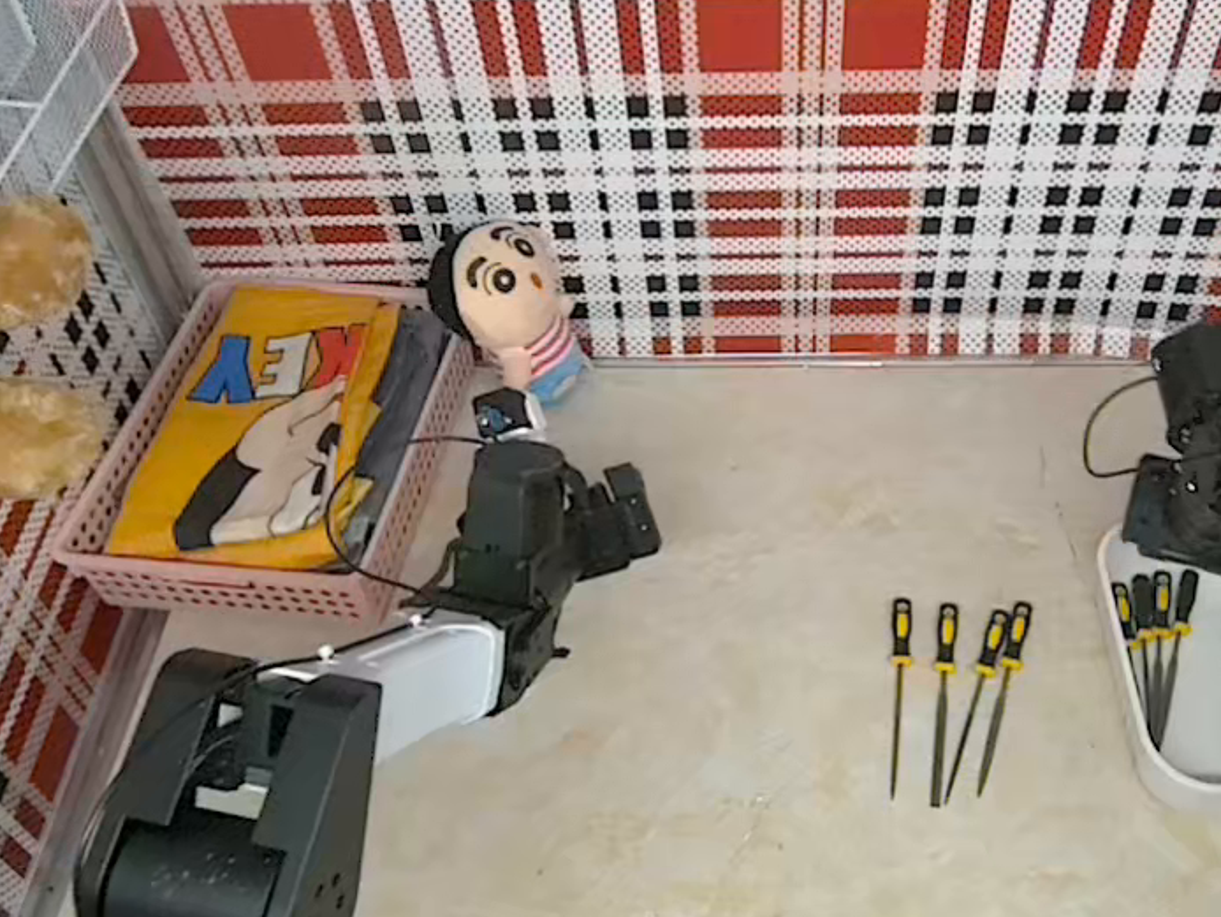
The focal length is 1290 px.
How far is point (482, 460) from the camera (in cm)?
79.2
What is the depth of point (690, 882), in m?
0.920
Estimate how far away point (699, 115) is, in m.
1.084
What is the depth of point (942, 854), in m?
0.929
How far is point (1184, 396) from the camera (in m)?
0.807
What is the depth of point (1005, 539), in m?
1.122
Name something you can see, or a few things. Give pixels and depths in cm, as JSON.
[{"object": "yellow printed folded cloth", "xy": [261, 447], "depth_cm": 108.7}, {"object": "cartoon boy plush doll", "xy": [497, 278], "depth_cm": 110.6}, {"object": "pink perforated basket", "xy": [268, 588], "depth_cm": 102.1}]
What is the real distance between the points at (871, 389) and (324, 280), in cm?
53.2
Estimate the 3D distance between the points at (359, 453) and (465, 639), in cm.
43.0
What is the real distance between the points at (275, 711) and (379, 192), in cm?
70.3
